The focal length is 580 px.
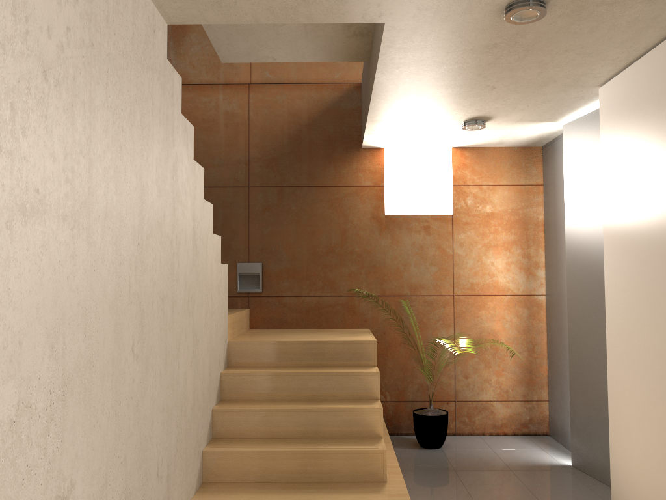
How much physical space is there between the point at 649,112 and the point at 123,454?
9.57ft

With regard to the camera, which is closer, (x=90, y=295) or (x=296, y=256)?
(x=90, y=295)

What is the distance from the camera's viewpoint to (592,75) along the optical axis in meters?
3.35

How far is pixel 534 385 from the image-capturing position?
5.02 m

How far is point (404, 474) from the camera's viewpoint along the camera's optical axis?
402 cm

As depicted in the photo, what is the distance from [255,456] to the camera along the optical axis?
3284mm

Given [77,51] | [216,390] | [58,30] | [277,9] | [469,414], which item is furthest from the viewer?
[469,414]

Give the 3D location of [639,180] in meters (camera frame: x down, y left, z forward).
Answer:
(-0.37, -1.63, 3.06)

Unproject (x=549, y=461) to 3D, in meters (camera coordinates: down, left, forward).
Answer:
(1.57, -1.61, 4.29)

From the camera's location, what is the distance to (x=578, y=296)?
13.5 feet

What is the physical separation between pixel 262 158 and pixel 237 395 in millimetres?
2223

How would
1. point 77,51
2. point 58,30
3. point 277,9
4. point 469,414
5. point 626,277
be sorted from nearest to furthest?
1. point 58,30
2. point 77,51
3. point 277,9
4. point 626,277
5. point 469,414

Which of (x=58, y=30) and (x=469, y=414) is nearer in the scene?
(x=58, y=30)

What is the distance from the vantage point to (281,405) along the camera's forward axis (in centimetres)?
364

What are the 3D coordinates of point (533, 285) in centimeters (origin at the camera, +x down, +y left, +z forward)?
(31, -176, 506)

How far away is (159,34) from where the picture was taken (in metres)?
2.53

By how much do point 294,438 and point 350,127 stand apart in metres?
2.79

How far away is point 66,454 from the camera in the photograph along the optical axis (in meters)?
1.64

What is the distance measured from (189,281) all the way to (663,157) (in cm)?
246

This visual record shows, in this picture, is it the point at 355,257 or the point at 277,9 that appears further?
the point at 355,257

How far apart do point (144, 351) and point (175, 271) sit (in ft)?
1.77

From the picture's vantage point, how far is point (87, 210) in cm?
179

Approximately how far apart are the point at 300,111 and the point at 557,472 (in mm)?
3540
